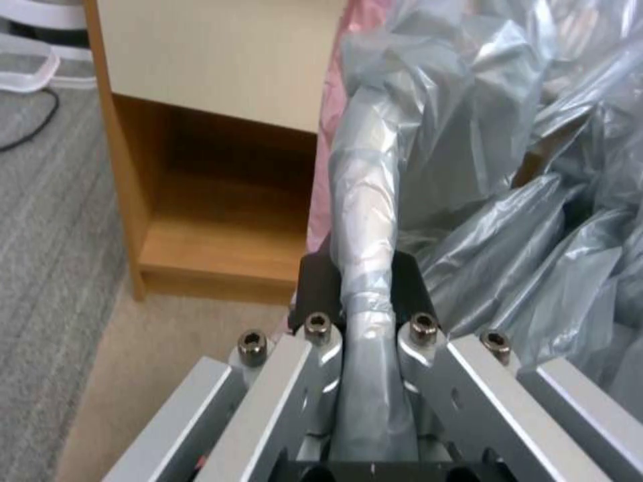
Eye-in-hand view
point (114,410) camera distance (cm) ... 43
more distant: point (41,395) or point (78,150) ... point (78,150)
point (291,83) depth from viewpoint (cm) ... 36
